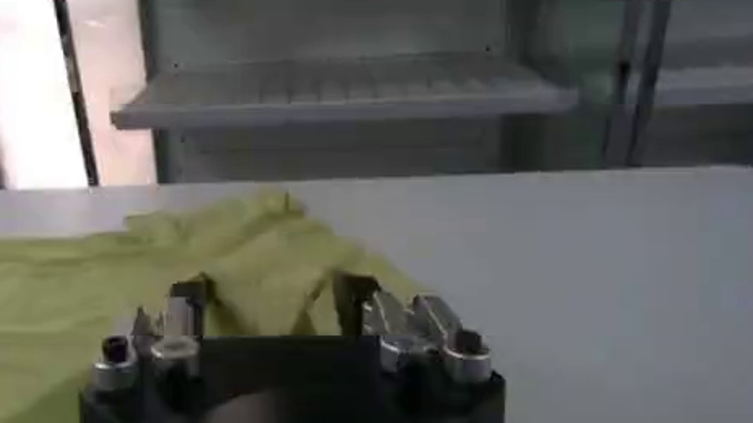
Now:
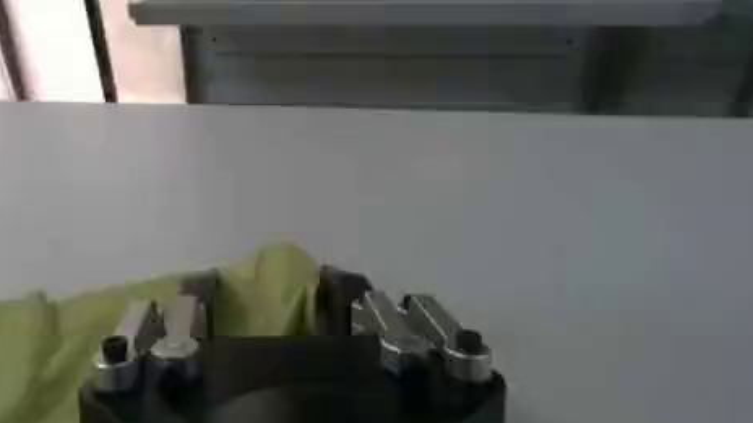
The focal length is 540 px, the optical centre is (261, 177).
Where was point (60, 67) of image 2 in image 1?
[39, 171]
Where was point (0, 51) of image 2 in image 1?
out of view
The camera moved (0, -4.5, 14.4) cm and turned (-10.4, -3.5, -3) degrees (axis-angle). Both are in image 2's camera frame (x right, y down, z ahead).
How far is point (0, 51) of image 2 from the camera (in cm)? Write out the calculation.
Same point in image 1: out of view, so can't triangulate
Depth by eye ≈ 171.7 cm
